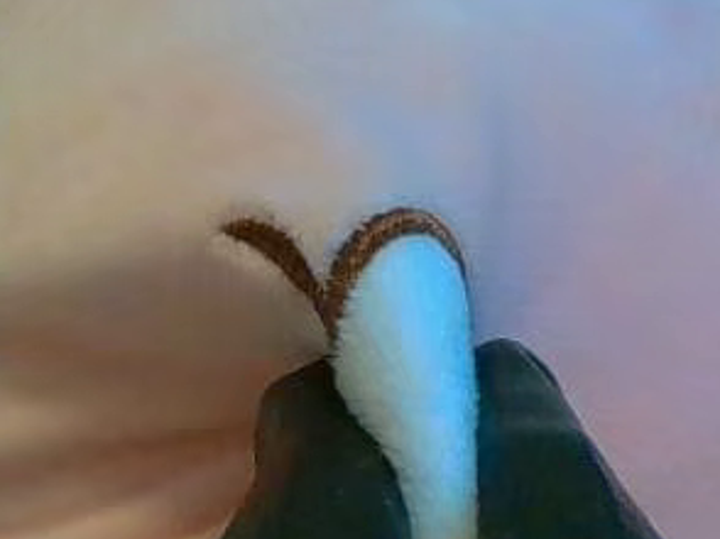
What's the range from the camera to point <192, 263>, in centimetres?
9.4 cm.
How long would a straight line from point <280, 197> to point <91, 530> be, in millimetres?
57 mm.
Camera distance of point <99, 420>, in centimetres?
12.1 cm.
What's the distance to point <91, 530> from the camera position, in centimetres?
12.1 cm.
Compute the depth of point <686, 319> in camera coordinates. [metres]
0.123 m.
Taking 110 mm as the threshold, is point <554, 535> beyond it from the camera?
No.
